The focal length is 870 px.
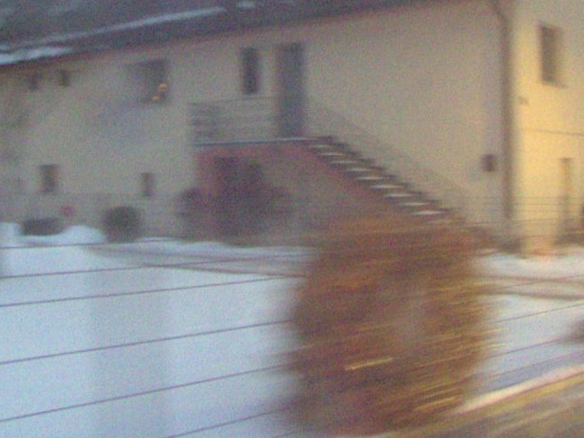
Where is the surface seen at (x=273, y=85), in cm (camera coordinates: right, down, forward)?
(-44, -297, 2023)

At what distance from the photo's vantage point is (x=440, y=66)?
1807 centimetres

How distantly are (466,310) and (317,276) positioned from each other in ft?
13.6

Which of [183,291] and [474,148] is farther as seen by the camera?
[474,148]

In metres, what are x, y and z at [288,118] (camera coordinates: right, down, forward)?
(-0.10, -2.27, 20.45)

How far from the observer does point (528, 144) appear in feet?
56.7

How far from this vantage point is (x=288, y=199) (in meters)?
20.2

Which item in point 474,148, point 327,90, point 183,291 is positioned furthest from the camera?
point 327,90

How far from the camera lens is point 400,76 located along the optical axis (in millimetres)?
18507

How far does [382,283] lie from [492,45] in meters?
13.5

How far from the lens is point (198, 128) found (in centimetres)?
2087

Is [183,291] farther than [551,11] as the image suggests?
No

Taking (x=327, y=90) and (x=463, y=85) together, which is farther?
(x=327, y=90)

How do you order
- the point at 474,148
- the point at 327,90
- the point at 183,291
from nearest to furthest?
the point at 183,291 → the point at 474,148 → the point at 327,90

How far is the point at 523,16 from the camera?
17197 mm

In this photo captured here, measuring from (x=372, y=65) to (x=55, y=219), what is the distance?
800cm

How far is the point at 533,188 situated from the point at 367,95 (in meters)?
3.83

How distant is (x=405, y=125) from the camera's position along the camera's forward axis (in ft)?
60.8

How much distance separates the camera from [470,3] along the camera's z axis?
17635 mm

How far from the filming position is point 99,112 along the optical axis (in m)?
23.3

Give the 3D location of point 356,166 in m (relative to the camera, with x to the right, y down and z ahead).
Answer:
(1.27, -1.04, 18.02)

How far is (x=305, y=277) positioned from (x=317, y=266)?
11cm

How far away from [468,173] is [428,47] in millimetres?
2581
